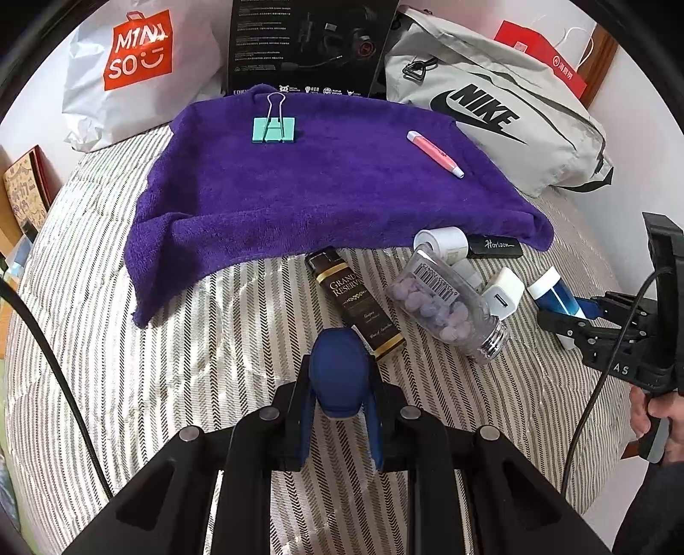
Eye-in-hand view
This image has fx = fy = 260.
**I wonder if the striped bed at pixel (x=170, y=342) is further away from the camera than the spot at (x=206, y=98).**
no

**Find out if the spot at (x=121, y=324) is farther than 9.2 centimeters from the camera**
yes

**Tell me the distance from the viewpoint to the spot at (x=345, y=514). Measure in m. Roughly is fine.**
0.10

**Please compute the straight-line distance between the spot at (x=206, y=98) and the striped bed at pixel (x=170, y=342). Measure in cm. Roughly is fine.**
32

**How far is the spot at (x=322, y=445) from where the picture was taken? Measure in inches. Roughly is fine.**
5

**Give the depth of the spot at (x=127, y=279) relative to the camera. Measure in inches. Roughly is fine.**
5

